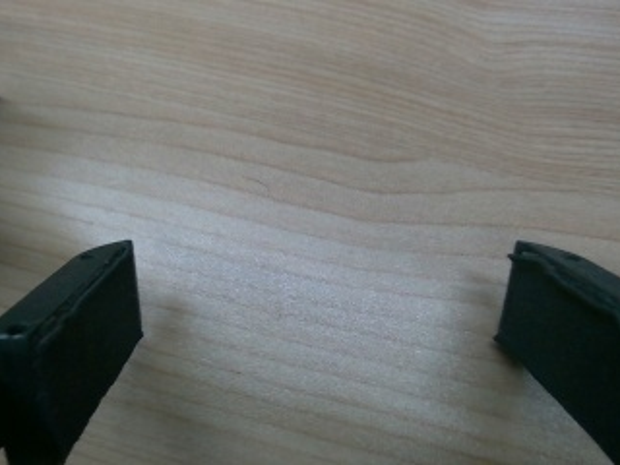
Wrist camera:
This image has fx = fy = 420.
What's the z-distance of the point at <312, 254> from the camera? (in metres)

0.111 m

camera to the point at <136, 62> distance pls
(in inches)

5.3 in

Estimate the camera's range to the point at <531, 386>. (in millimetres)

100 mm

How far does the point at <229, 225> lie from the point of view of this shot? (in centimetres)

11.4 cm

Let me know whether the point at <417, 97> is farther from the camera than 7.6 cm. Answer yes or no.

yes

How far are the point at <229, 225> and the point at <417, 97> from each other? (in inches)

2.7 in

